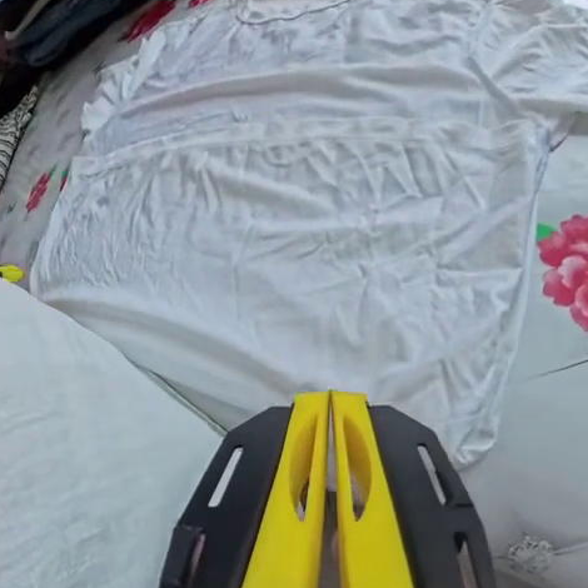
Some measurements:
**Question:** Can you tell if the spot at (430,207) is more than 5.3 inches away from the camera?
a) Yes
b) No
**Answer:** a

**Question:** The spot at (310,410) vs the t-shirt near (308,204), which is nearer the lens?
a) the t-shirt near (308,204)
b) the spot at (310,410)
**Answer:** b

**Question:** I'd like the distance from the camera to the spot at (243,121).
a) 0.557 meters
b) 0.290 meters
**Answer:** b

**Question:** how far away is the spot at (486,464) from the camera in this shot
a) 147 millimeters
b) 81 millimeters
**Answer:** a

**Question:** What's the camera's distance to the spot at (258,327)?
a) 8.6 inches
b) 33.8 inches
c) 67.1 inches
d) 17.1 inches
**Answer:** a

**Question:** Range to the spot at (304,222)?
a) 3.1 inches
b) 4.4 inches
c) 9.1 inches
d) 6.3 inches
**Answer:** c

